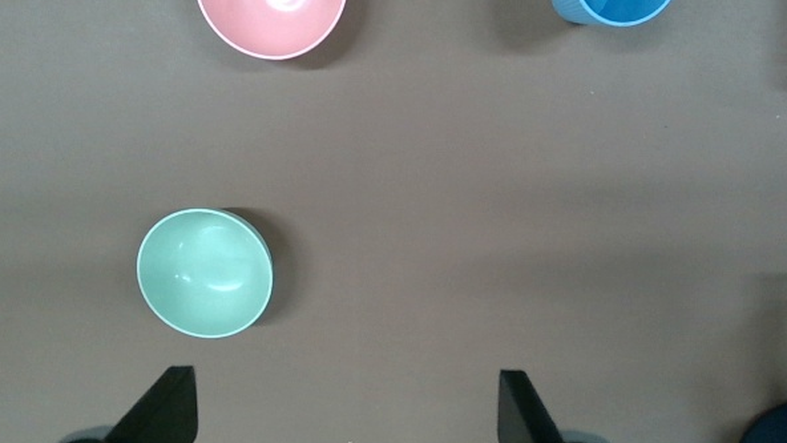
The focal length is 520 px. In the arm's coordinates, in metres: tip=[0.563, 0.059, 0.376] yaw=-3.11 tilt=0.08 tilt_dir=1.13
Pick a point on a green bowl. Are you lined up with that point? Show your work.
Green bowl: at (205, 272)
Where the gripper would land: (384, 184)
Gap right in the picture ≈ -0.195 m
Gap up in the picture ≈ -0.094 m
Picture right, in the arm's axes = (cos(yaw), sin(yaw)) = (cos(-3.11), sin(-3.11)) = (-1.000, -0.032)
Picture up, in the arm's axes = (-sin(yaw), cos(yaw)) = (0.032, -1.000)
Move = gap right × picture right + gap up × picture up = -0.195 × (-1.000, -0.032) + (-0.094) × (0.032, -1.000) = (0.192, 0.100) m
Goal = tip + move = (0.563, 0.059) + (0.192, 0.100) = (0.755, 0.159) m
Length of the move = √(0.192² + 0.100²) = 0.216 m
Lined up (within 0.02 m)? 0.216 ≥ 0.02, so no
